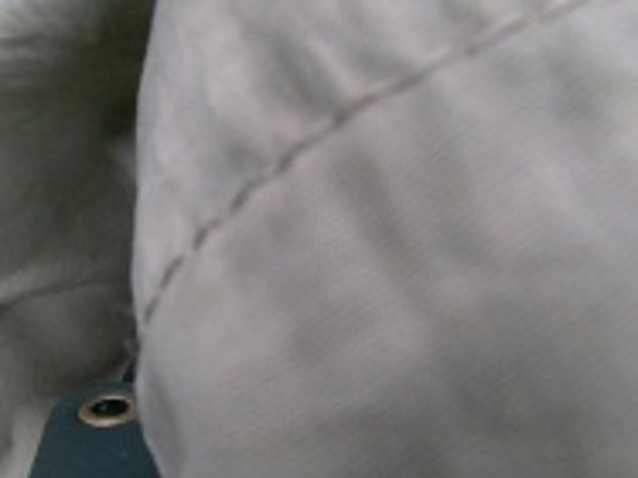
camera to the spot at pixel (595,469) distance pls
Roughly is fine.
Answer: About 54 mm from the camera.
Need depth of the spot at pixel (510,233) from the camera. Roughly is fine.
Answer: That's 57 mm.
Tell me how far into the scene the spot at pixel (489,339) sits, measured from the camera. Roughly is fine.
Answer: I'd estimate 56 mm.
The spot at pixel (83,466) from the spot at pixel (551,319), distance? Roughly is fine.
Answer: I get 53 mm.
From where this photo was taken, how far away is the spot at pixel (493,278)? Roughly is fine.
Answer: The spot at pixel (493,278) sits about 57 mm away.
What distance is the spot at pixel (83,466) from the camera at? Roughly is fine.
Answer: The camera is 79 mm from the spot at pixel (83,466).
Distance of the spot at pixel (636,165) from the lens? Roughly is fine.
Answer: About 58 mm from the camera.
